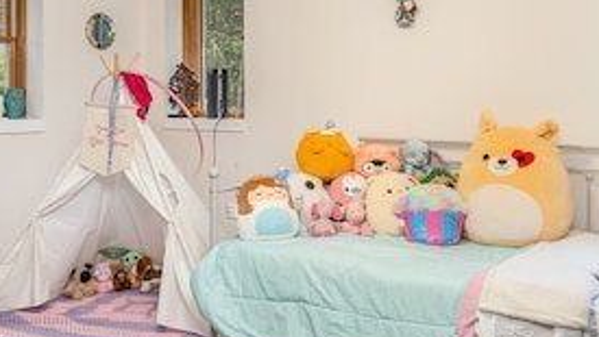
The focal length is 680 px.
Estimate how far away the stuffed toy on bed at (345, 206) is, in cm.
332.8
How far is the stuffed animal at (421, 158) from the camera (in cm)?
339.5
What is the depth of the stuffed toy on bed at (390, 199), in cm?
322.7
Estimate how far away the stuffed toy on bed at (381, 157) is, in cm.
345.1
